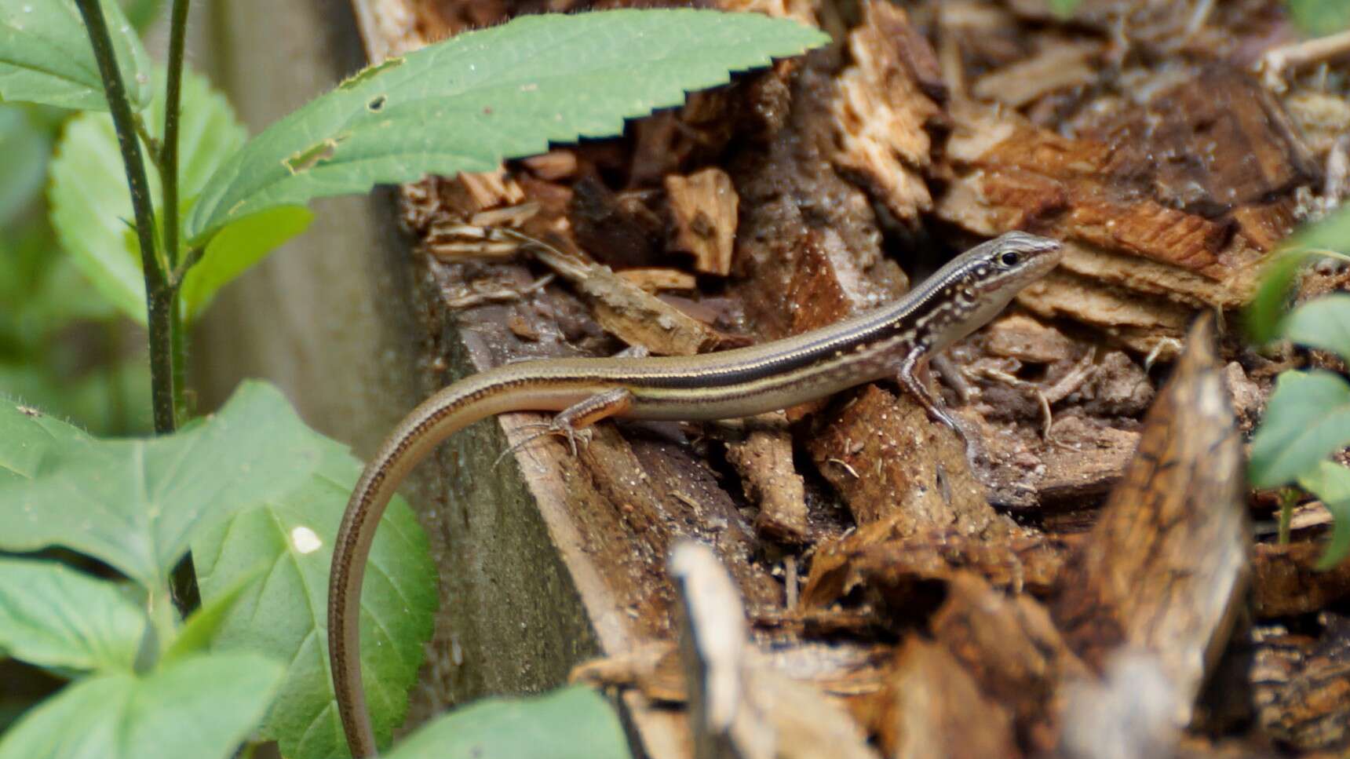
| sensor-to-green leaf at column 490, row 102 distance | 22.0 cm |
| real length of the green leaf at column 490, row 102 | 8.5 cm |
